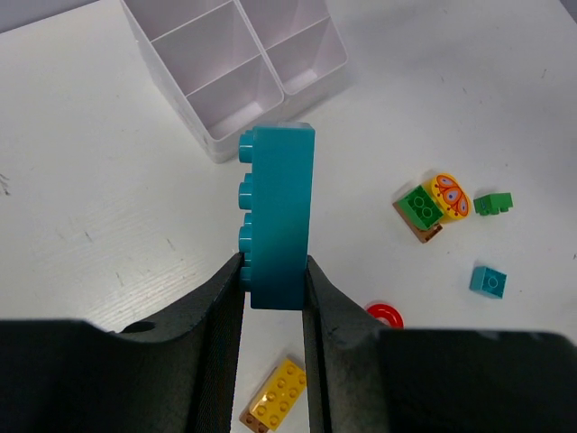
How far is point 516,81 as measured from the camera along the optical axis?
1.738 feet

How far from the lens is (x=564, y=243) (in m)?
0.488

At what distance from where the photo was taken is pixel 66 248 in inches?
14.85

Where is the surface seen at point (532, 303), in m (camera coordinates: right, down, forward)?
(0.324, 0.112, 0.461)

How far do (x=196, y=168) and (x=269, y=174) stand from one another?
32.8 centimetres

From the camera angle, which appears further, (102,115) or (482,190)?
(482,190)

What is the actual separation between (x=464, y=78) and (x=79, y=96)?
0.520 metres

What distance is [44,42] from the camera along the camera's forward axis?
0.417m

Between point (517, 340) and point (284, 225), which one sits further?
point (284, 225)

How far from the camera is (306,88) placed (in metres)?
0.392

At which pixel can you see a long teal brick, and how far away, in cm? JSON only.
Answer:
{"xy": [279, 217], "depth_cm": 11.6}

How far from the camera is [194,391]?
6.7 cm

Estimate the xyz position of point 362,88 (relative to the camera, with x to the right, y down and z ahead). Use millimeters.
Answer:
(103, -178, 481)

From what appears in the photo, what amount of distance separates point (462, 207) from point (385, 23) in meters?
0.291

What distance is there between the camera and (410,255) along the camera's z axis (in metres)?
0.444

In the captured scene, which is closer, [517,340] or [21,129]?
[517,340]

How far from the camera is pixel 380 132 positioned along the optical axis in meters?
0.472

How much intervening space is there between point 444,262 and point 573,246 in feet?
0.677
